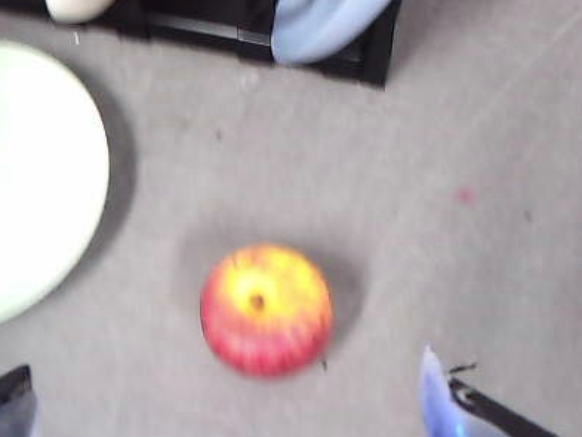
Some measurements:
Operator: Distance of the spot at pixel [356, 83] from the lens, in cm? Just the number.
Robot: 44
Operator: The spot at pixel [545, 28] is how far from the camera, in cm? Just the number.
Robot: 44
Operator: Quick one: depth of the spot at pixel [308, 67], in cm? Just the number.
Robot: 45
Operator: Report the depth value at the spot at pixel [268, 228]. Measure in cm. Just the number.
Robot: 41
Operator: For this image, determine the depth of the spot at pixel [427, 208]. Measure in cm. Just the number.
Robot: 41
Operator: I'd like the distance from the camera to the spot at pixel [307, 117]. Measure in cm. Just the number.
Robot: 44
